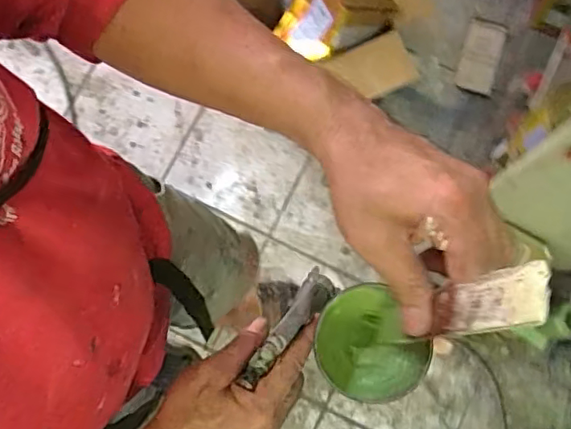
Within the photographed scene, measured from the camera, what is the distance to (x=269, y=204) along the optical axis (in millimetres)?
1425

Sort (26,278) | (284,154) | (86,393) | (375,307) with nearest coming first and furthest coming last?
(26,278)
(86,393)
(375,307)
(284,154)

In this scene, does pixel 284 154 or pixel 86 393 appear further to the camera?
pixel 284 154

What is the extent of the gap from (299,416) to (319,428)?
0.053 meters

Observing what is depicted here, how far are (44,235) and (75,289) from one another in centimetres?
4.4

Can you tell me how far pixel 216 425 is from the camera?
1.366 feet

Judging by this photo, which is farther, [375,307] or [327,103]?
[375,307]

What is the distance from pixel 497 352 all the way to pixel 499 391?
8.9cm

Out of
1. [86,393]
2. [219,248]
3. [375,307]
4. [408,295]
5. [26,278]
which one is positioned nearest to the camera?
[26,278]

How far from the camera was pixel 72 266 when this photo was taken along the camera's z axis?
34.1cm

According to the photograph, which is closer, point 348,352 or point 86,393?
point 86,393

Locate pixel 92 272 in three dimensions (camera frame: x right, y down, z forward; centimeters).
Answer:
(-11.6, 3.6, 36.2)

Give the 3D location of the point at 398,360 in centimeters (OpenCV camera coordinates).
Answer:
(8.7, 11.2, 43.7)

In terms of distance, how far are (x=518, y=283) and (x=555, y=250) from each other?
1009mm

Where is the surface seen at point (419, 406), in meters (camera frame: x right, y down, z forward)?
(0.311, 0.442, 1.318)

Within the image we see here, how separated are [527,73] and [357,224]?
112.9 cm

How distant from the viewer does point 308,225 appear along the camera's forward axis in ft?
4.619

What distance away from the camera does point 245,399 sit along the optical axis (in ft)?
1.399

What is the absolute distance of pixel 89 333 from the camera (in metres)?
0.368

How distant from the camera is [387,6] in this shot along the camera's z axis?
3.824 ft

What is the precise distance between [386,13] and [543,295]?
1.036m

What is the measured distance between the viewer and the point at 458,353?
4.398 ft

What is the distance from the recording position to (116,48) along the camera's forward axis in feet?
1.272
